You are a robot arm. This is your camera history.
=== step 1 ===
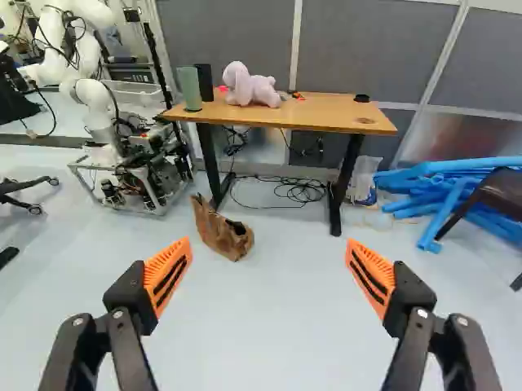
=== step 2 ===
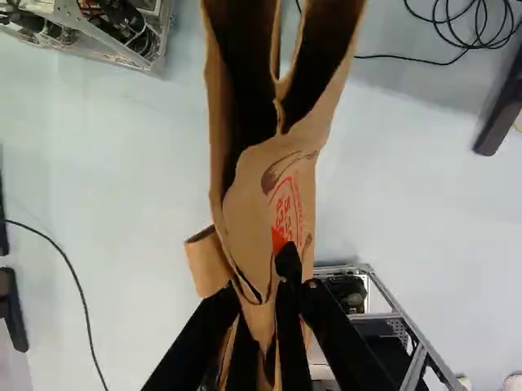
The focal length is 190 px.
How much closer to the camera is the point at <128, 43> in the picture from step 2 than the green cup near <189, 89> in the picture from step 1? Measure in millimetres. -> 313 mm
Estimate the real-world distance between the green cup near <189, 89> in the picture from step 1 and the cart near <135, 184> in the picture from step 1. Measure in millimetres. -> 762 mm
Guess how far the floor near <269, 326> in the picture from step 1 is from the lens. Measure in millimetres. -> 872 mm
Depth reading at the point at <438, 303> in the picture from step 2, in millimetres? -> 863 mm
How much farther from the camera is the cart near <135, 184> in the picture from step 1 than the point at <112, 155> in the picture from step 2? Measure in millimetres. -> 479 mm
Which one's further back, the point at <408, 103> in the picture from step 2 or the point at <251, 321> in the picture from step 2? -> the point at <408, 103> in the picture from step 2
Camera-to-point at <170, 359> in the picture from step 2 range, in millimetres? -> 85 mm
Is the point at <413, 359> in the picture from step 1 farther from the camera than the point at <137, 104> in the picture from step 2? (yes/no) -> no
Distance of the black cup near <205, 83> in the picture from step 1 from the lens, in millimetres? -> 998 mm
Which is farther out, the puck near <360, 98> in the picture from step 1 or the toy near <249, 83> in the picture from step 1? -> the puck
